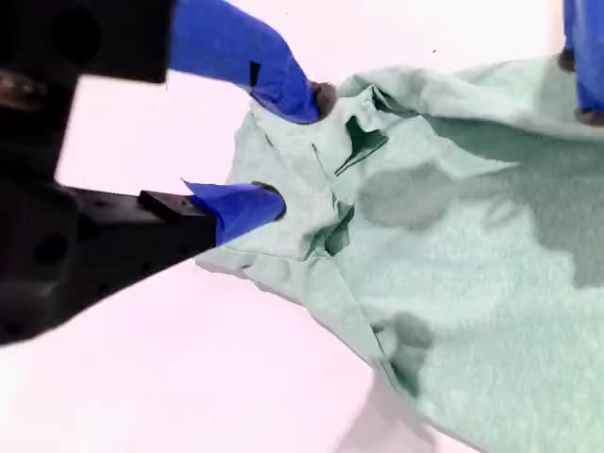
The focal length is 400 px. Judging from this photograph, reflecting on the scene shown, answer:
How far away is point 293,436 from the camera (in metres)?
0.196
